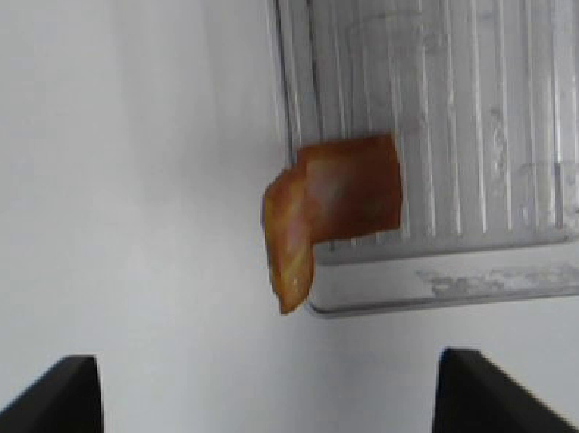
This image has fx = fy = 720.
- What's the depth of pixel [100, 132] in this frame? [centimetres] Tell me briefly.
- Roughly 30.2 centimeters.
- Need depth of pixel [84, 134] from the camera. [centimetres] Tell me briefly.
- It's roughly 30.2 centimeters from the lens.
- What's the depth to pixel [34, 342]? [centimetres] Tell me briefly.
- It's 31.5 centimeters away.
